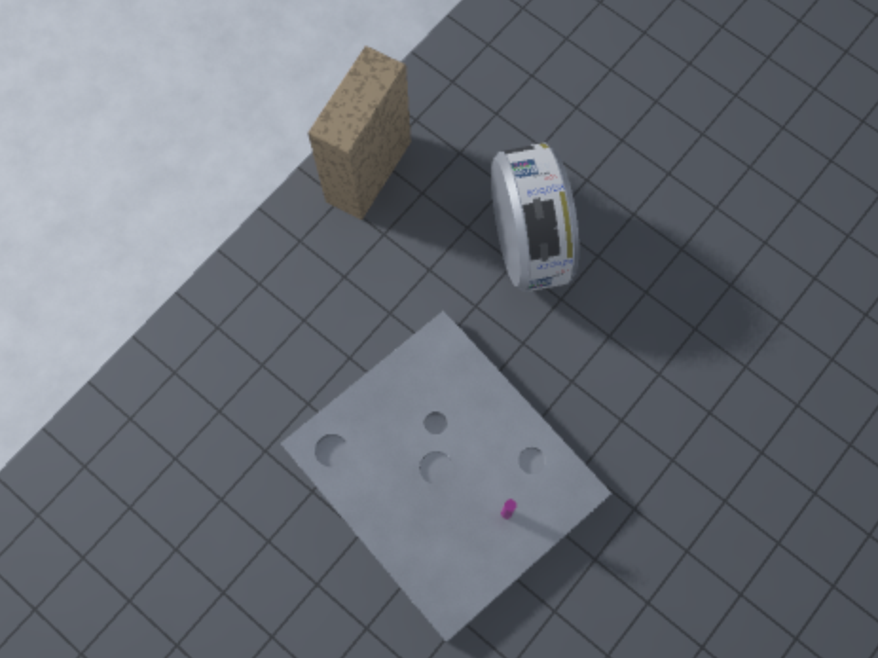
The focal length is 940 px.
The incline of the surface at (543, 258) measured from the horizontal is 58°.
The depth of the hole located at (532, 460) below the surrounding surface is 5mm.
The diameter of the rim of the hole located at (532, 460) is 16mm.
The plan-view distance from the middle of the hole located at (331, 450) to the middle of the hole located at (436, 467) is 63mm.
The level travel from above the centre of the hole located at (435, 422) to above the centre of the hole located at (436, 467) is 27mm.
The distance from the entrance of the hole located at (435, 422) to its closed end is 8mm.
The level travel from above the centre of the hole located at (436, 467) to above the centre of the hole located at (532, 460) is 57mm.
